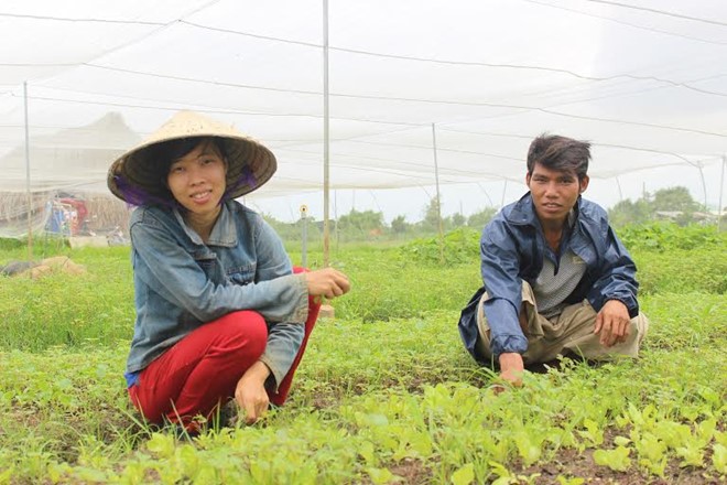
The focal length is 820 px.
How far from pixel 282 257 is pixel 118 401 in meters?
0.84

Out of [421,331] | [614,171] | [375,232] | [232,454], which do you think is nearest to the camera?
[232,454]

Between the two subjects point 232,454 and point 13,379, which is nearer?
point 232,454

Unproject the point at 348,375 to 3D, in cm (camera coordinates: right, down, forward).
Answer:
(-6, 57, 349)

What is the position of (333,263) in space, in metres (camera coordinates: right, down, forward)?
(-0.38, 0.27, 10.29)

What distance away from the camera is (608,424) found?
242cm

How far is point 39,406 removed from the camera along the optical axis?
10.3 feet

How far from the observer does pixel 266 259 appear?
3088mm

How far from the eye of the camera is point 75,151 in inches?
468

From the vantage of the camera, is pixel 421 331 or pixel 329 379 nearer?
pixel 329 379

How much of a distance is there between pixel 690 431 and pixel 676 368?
89cm

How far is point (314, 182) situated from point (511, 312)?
1365cm

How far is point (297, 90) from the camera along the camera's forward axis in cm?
933

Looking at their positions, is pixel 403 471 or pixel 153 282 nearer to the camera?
pixel 403 471

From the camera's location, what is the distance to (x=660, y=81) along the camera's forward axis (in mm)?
10047

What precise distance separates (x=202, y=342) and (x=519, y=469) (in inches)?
48.9

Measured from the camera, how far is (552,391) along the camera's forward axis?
247cm

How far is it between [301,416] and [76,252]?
12685mm

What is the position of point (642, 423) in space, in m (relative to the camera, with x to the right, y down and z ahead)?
(0.76, 0.50, 2.24)

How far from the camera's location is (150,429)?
300 centimetres

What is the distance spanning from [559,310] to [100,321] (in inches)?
122

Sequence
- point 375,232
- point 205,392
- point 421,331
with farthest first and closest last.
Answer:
point 375,232
point 421,331
point 205,392

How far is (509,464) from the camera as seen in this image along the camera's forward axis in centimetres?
196
